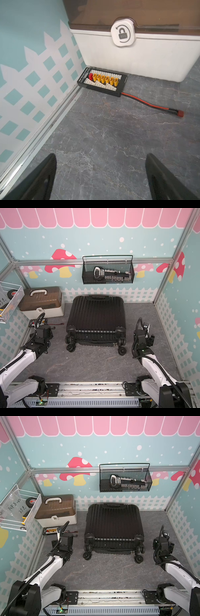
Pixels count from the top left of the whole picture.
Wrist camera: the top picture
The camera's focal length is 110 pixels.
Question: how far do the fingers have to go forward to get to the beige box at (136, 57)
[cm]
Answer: about 23.3cm

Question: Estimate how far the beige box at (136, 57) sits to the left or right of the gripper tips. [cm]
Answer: right by 9.6cm

